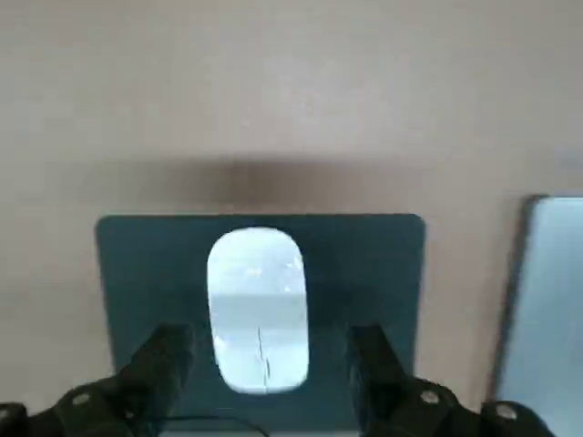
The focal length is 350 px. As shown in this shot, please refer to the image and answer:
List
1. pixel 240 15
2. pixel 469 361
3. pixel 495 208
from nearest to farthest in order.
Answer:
pixel 240 15 < pixel 495 208 < pixel 469 361

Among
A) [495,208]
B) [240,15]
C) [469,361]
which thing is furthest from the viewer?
[469,361]

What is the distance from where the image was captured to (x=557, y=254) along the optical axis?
22.1 cm

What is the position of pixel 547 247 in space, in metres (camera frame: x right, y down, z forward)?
(0.160, 0.016, 0.220)

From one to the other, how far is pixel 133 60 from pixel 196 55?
3.7cm

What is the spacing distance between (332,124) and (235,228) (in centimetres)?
8.8

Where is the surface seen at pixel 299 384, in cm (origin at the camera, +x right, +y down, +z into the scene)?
(0.3, 11.5, 24.8)

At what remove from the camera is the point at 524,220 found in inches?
8.83

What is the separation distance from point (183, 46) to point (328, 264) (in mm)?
158

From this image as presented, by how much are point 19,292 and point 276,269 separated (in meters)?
0.180

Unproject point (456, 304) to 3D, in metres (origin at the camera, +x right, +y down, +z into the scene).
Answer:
(0.110, 0.056, 0.237)

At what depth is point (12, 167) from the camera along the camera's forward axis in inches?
8.61

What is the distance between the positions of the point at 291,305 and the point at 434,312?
10.1cm

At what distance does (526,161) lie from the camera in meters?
0.217

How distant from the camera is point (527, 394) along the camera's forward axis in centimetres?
24.3

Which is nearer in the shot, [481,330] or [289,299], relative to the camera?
[289,299]

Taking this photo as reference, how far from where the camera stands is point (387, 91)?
0.209m

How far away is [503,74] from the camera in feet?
0.678

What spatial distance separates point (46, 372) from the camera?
0.816ft

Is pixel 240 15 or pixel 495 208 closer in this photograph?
pixel 240 15

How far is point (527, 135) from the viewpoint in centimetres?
21.4

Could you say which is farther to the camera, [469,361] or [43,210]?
[469,361]

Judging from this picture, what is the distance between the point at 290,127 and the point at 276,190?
1.56 inches
